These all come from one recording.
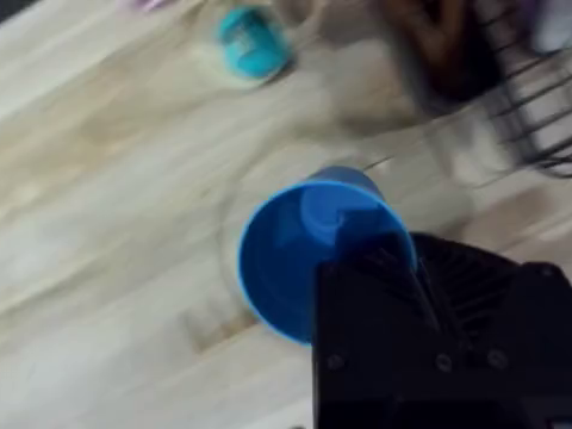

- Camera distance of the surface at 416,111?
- The surface at 416,111 lies at roughly 426 mm from the camera.
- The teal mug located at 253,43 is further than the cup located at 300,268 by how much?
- The camera's distance to the teal mug located at 253,43 is greater than its distance to the cup located at 300,268 by 151 mm.
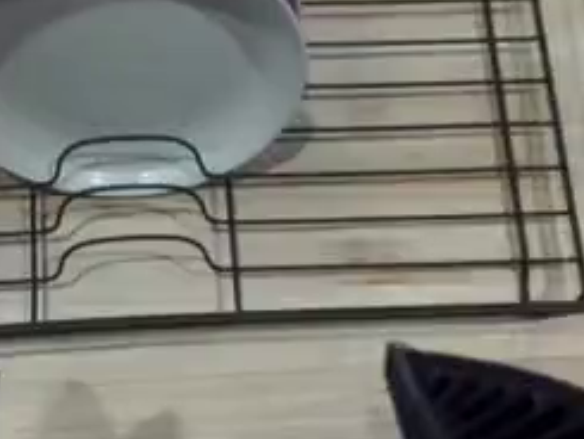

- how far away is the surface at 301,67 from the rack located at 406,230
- The surface at 301,67 lies at a distance from the rack located at 406,230 of about 126 mm.
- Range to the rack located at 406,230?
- The depth of the rack located at 406,230 is 505 mm.
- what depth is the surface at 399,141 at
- The surface at 399,141 is at a depth of 524 mm.
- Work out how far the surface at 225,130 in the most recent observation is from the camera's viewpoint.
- The scene depth at the surface at 225,130 in the most recent observation is 467 mm.
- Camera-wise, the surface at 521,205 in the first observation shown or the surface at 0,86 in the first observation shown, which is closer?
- Between the surface at 521,205 in the first observation shown and the surface at 0,86 in the first observation shown, the one that comes first in depth is the surface at 521,205 in the first observation shown.
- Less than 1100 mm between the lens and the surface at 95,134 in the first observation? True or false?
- True.
